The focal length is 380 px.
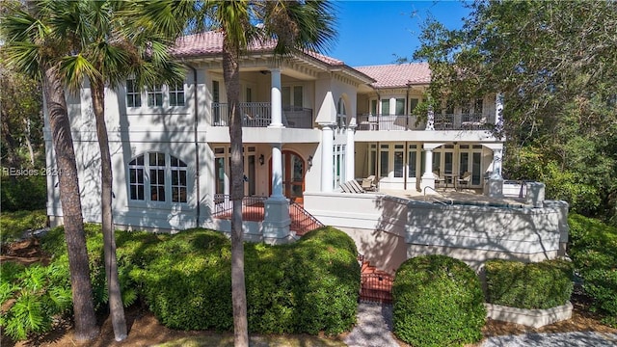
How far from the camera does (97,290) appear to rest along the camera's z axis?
931cm

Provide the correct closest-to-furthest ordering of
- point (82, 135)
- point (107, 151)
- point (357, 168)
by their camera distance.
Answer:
point (107, 151)
point (82, 135)
point (357, 168)

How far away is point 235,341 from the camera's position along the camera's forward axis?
7488 millimetres

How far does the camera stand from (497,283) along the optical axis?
9805mm

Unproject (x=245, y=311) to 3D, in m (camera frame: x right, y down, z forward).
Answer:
(-1.24, 2.72, 7.43)

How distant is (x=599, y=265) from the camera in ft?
33.0

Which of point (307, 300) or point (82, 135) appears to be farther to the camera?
point (82, 135)

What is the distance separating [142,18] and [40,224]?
14.3 metres

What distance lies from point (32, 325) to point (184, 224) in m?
6.97

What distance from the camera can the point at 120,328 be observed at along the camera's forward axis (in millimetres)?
8516

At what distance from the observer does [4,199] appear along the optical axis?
845 inches

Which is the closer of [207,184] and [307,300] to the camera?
[307,300]

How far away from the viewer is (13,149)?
24766 millimetres

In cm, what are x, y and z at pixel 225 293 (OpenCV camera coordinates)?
(-190, 273, 860)

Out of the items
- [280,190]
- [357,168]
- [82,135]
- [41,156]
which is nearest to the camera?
[280,190]

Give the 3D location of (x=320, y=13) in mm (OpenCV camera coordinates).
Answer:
(238, -3155, 7469)

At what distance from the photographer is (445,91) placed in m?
10.9

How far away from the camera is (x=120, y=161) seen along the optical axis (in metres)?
15.1

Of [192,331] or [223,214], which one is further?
[223,214]

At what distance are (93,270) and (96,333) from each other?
1.80 m

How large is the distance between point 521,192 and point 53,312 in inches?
743

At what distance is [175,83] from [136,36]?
3521 millimetres

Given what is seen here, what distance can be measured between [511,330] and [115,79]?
11.2m
